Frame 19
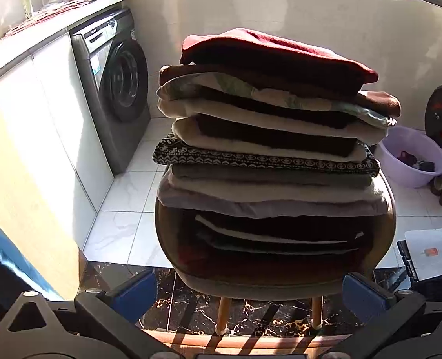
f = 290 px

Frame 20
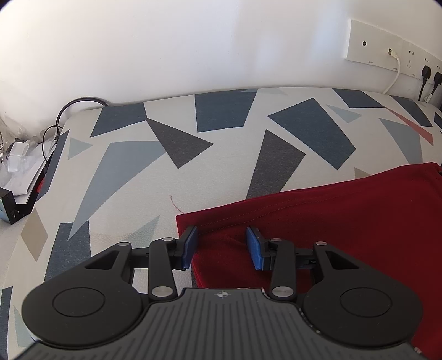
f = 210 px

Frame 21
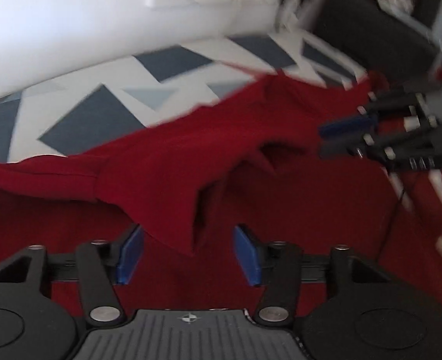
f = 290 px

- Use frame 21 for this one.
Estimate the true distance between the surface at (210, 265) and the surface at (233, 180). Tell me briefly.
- About 0.077 metres apart.
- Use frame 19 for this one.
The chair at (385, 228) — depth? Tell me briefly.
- Looks like 0.551 metres.
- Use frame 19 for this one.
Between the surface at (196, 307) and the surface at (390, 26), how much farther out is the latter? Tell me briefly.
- Just about 0.387 metres.
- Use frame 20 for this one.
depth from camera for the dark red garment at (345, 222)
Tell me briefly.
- Looks like 0.156 metres.
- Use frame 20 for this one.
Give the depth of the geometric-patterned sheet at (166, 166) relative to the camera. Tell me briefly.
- Approximately 0.232 metres.
